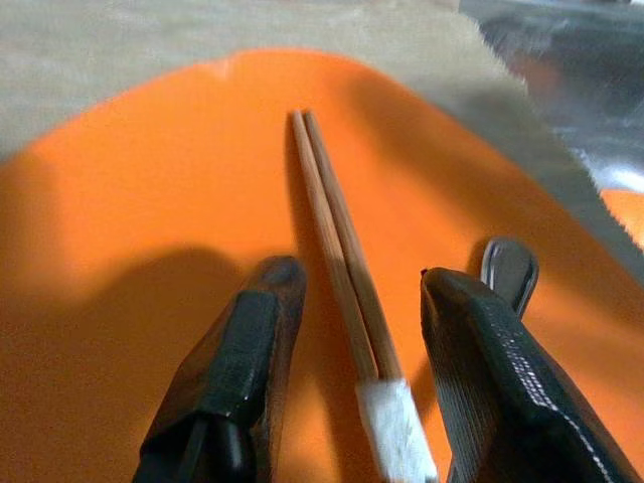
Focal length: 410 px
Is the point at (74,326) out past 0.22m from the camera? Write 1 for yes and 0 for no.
0

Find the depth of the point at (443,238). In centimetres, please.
15.3cm or so.

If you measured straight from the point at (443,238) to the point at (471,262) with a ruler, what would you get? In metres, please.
About 0.013m.

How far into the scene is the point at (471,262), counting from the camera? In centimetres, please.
About 15.0cm from the camera.

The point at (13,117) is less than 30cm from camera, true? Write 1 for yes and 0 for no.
1

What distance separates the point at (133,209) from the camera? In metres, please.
The point at (133,209) sits about 0.130m away.

